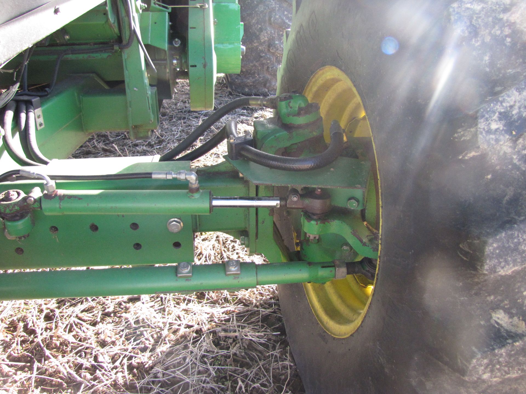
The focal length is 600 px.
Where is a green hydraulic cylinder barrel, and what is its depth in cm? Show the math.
Position in the image: (126, 203)
Edge pixels: (41, 203), (210, 201)
Apparent size = sqrt((210 - 41)^2 + (203 - 201)^2) = 169 px
Real size ≈ 42.0 cm
Depth = focal length * real size / apparent size = 600 * 42.0 / 169 = 149.1 cm
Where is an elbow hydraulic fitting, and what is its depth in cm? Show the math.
Position in the image: (180, 177)
Edge pixels: (152, 172), (198, 183)
Apparent size = sqrt((198 - 152)^2 + (183 - 172)^2) = 47 px
Real size ≈ 11.9 cm
Depth = focal length * real size / apparent size = 600 * 11.9 / 47 = 151.9 cm
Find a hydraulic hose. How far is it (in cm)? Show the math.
Position in the image: (293, 161)
Edge pixels: (239, 154), (341, 151)
Apparent size = sqrt((341 - 239)^2 + (154 - 151)^2) = 102 px
Real size ≈ 26.0 cm
Depth = focal length * real size / apparent size = 600 * 26.0 / 102 = 152.9 cm
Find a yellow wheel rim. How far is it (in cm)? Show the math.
Position in the image: (353, 288)
Edge pixels: (339, 70), (343, 336)
Apparent size = sqrt((343 - 339)^2 + (336 - 70)^2) = 266 px
Real size ≈ 80.1 cm
Depth = focal length * real size / apparent size = 600 * 80.1 / 266 = 180.7 cm
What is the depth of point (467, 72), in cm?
113.7
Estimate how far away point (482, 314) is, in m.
1.16
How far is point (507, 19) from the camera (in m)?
1.12
